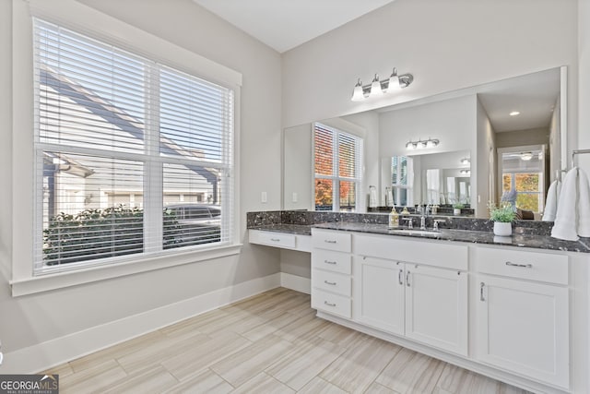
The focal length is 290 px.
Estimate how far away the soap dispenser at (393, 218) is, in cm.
260.7
